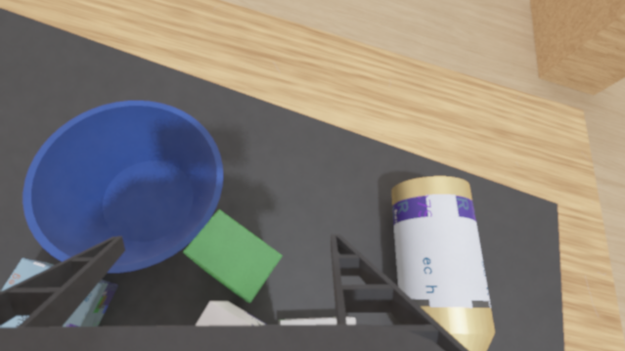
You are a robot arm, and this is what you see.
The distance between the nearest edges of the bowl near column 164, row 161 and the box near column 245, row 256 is 0.008 m.
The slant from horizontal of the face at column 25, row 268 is 0°.
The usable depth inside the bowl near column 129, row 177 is 0.052 m.
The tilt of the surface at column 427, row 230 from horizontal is 38°.
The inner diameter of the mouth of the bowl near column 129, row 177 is 0.113 m.
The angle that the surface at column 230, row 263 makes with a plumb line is 90°.
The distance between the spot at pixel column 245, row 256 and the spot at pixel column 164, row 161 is 0.146 m.
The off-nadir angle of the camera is 23°.
